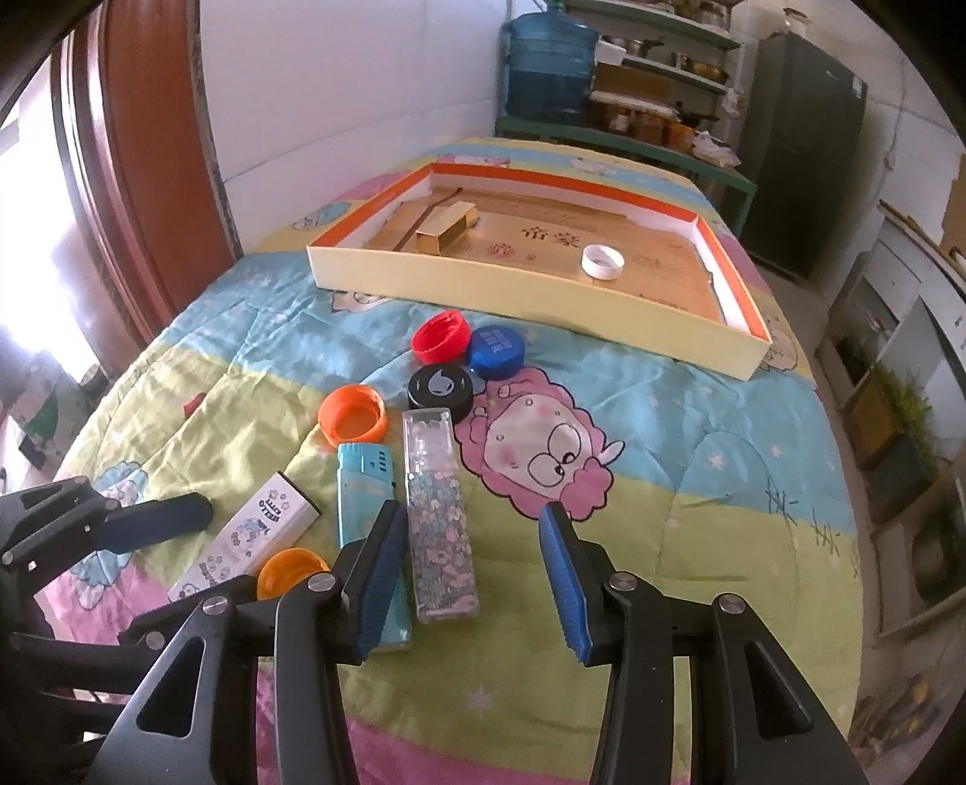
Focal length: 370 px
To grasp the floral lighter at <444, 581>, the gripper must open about 1.9 centimeters.
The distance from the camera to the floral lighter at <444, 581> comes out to 10.6 centimeters.
